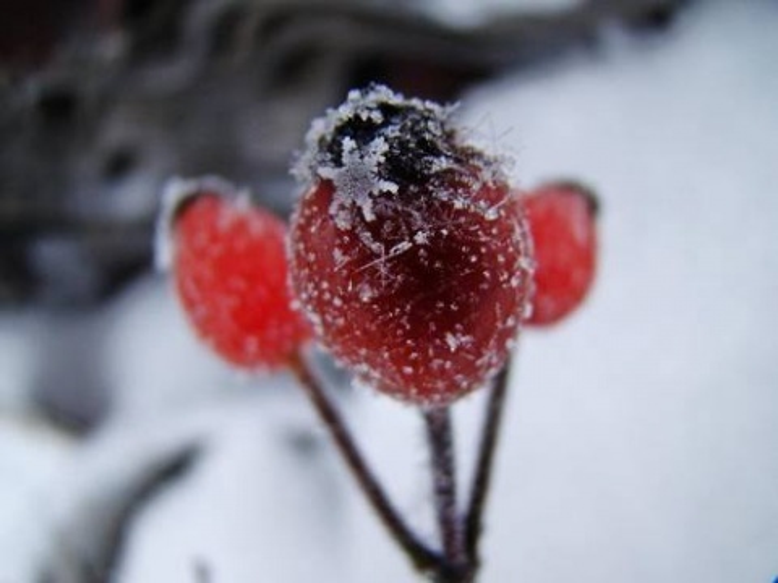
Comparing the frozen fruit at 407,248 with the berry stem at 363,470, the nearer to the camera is the frozen fruit.
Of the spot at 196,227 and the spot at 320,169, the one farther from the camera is the spot at 196,227.
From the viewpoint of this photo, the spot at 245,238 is 8 cm away.
